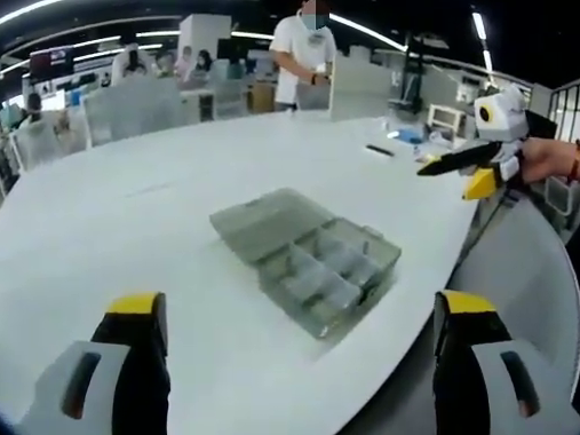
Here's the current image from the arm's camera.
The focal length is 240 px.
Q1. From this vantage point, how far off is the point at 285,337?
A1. 250 mm

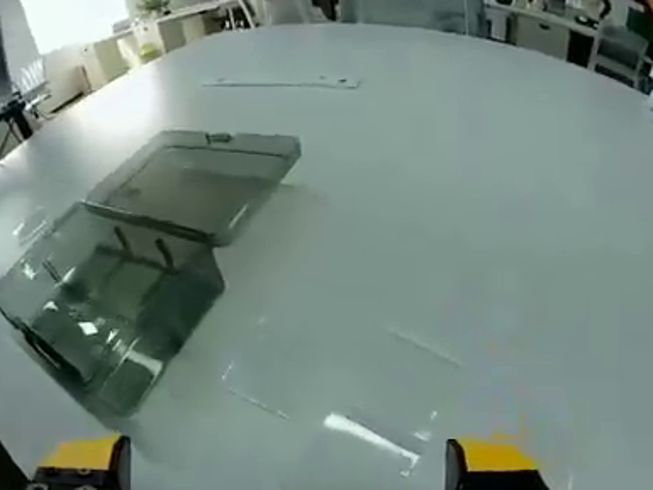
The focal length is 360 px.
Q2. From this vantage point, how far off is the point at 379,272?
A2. 237 mm

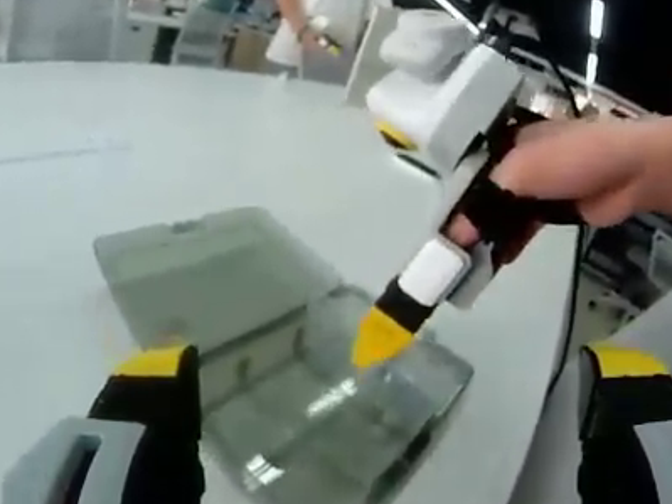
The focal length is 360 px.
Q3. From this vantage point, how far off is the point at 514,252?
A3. 200 mm

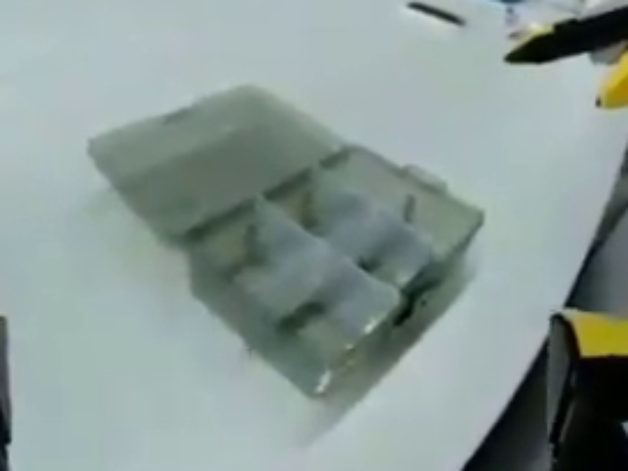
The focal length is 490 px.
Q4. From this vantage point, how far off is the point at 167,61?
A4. 539 mm

